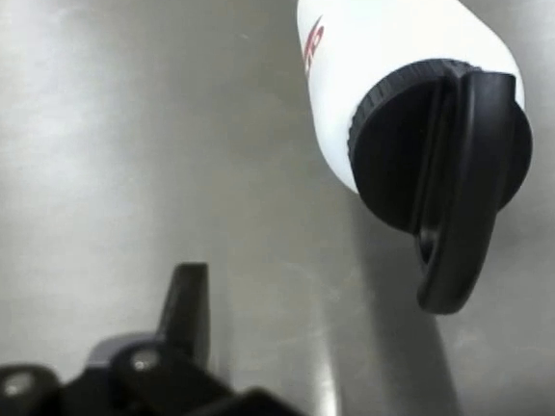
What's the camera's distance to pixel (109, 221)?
56.6 cm.
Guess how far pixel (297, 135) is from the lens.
52.9 cm.
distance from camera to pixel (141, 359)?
11.4 cm.
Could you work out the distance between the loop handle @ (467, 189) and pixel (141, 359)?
14.1 cm.
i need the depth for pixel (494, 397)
66.3 cm.
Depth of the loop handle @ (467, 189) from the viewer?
22.4 cm.
